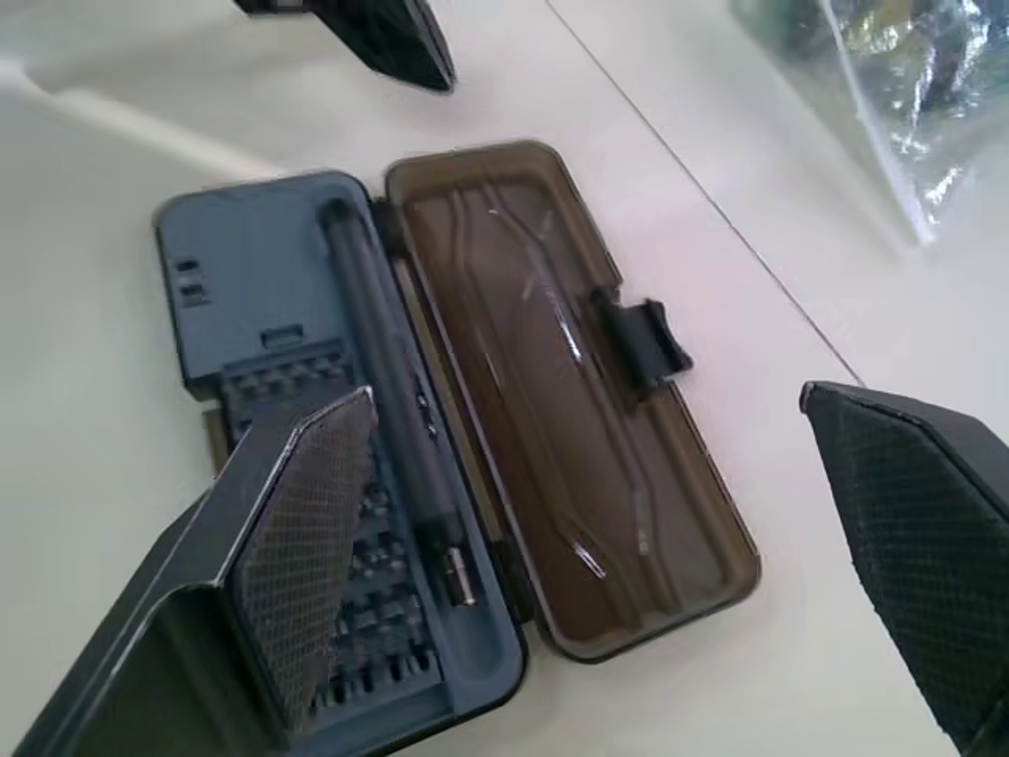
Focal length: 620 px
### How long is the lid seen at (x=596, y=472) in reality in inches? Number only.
8.8

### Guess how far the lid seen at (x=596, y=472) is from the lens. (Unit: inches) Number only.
9.3

